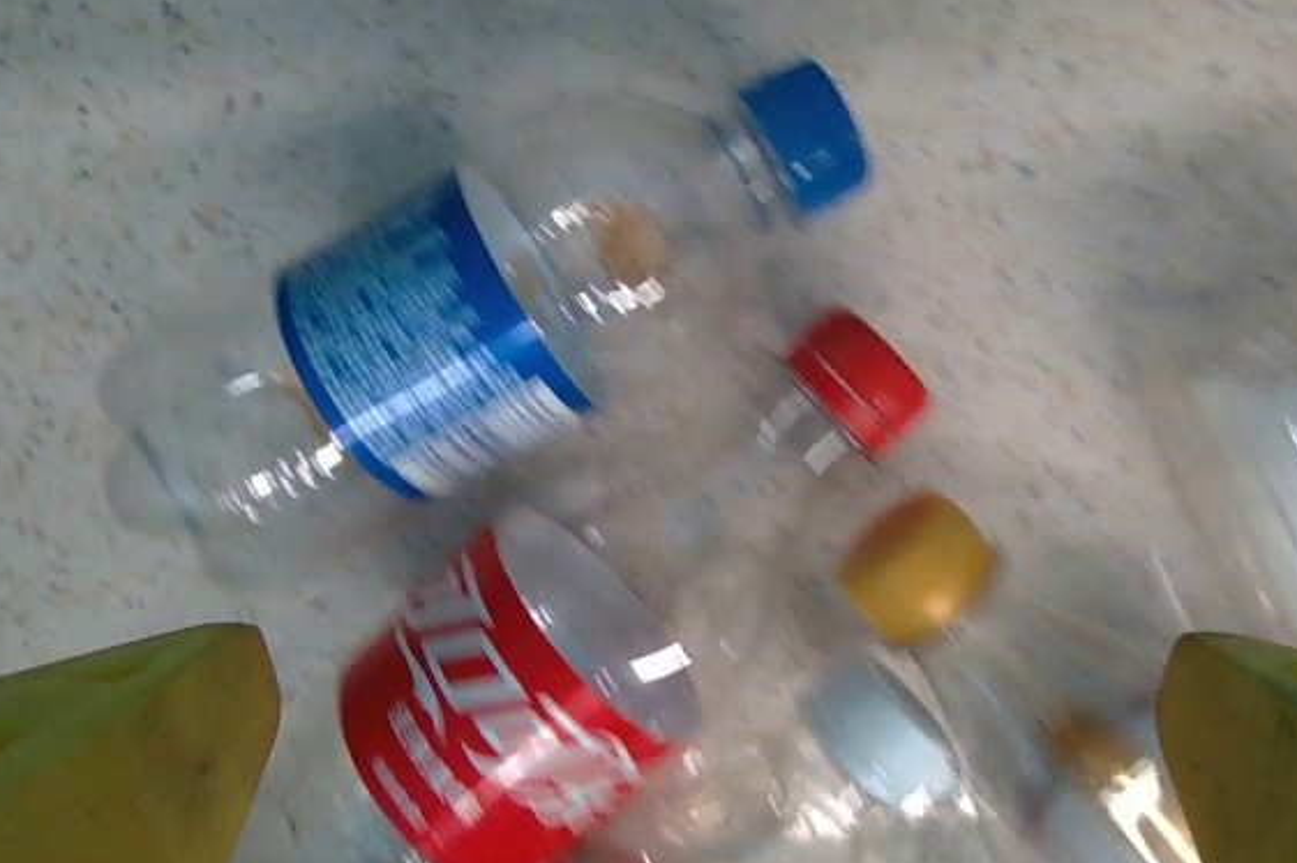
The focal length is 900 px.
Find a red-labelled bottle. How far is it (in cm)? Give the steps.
Pixel: (504, 721)
Opposite edges: (484, 531), (684, 745)
Span in the image = sqrt((684 - 484)**2 + (745 - 531)**2) = 293 px
Real span ~ 5.8 cm
Depth = focal length * real span / span in the image = 900 * 5.8 / 293 = 17.8 cm
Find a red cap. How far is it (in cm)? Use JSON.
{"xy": [861, 379], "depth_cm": 18.0}
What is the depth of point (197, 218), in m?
0.216
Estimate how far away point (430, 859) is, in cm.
16.4
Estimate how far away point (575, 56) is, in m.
0.213
